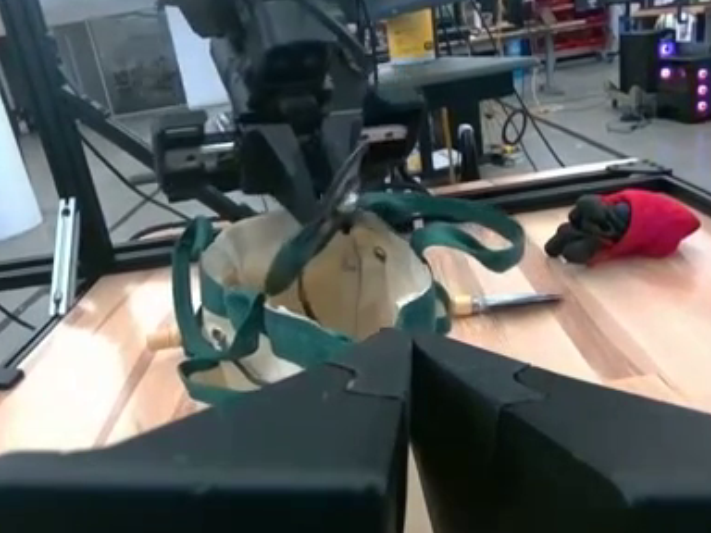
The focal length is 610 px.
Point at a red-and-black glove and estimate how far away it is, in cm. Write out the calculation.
Pixel: (628, 223)
Edge pixels: (558, 232), (694, 218)
Apparent size = √((694 − 558)² + (232 − 218)²) = 137 px
Real size ≈ 12.6 cm
Distance = focal length × real size / apparent size = 610 × 12.6 / 137 = 56.1 cm
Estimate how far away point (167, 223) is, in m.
0.96
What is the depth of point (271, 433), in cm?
5.0
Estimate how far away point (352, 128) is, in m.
0.39
